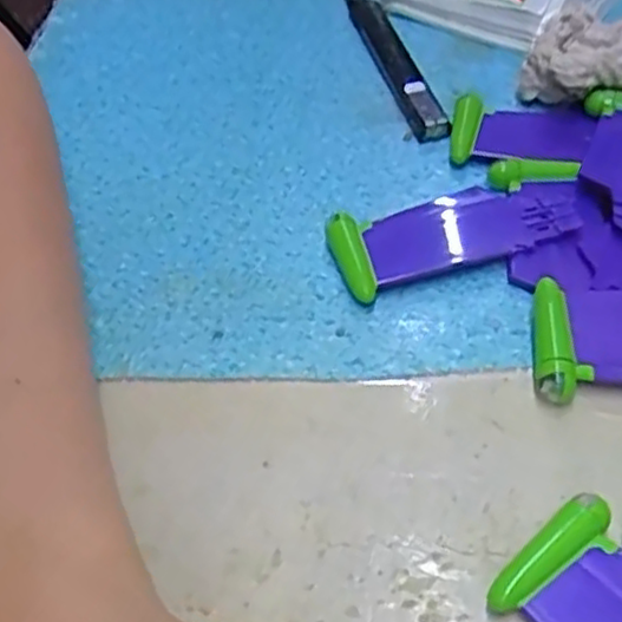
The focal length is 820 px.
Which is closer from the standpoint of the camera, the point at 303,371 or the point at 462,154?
the point at 303,371

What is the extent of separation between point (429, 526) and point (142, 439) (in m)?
0.096

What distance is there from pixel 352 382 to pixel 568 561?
0.090 meters

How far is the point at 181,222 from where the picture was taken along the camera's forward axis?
0.335 metres

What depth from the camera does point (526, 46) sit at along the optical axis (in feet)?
1.300

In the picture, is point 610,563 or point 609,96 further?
point 609,96

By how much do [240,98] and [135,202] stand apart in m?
0.082

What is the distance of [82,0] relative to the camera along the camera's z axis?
0.461m

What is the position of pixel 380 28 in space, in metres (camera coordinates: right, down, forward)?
(0.035, -0.143, 0.417)

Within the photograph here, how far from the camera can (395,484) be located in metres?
0.253

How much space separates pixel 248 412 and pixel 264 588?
0.198 ft

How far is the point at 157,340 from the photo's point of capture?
11.59 inches

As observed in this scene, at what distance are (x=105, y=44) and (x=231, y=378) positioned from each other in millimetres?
233

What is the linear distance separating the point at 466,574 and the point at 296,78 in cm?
26.0

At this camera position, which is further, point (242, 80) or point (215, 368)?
point (242, 80)

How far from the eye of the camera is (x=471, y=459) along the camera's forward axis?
0.844 feet

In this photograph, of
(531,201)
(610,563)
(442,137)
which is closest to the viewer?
(610,563)

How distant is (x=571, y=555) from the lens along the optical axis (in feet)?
0.738

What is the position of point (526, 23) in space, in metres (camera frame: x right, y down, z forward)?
(0.103, -0.137, 0.389)

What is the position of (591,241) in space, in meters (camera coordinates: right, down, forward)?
(0.104, -0.026, 0.301)

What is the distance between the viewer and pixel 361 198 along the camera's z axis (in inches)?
13.35

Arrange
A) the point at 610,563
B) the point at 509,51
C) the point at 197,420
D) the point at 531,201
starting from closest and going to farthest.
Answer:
the point at 610,563
the point at 197,420
the point at 531,201
the point at 509,51

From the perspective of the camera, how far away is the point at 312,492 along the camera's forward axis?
0.251 meters
